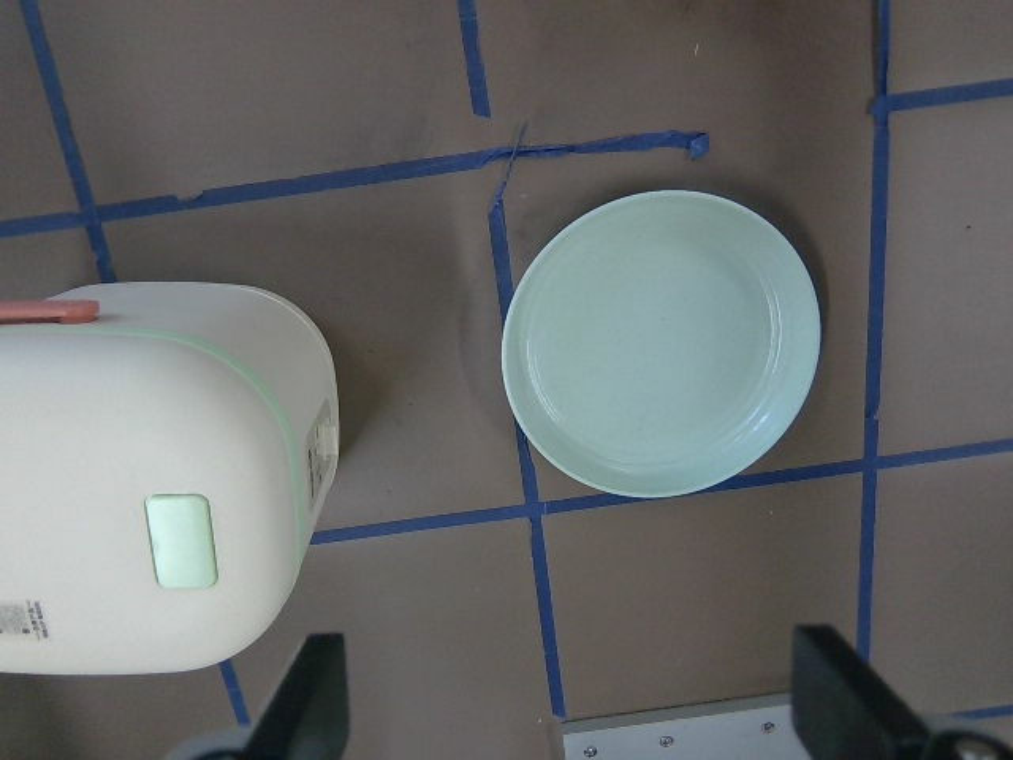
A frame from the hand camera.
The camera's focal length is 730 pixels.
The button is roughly 0.026 metres across.
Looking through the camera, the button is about 0.307 metres away.
